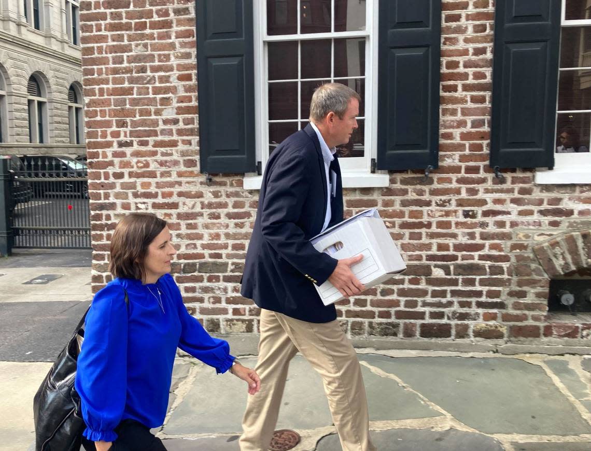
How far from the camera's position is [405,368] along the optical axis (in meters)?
3.85

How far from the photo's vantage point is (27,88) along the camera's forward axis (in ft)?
91.5

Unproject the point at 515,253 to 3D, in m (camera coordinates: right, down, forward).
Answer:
(1.70, 0.22, 4.04)

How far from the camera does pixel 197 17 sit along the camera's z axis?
4.13m

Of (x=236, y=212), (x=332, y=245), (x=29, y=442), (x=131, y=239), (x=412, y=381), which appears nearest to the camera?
(x=131, y=239)

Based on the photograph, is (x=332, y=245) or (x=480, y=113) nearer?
(x=332, y=245)

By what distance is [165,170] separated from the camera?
4.34 meters

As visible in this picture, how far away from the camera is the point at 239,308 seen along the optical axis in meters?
4.36

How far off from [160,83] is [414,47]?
6.68ft

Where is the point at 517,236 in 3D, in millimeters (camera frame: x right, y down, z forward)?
(1718, 86, 4031)

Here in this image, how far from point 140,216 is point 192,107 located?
2.47 m

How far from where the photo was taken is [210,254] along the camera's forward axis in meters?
4.36

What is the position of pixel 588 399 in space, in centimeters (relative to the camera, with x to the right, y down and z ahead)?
(188, 112, 336)

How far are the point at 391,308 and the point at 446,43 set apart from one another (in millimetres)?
2104

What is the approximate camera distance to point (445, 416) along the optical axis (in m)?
3.19

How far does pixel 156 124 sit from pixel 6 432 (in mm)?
2458

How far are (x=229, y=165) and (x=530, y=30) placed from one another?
249 centimetres

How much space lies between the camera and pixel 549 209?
399 centimetres

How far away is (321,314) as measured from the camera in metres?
2.46

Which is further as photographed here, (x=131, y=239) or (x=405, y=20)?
(x=405, y=20)

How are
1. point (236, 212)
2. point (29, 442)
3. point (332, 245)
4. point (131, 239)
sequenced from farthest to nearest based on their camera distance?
point (236, 212), point (29, 442), point (332, 245), point (131, 239)

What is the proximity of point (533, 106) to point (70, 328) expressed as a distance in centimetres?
454

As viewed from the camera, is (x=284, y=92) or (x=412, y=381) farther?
(x=284, y=92)
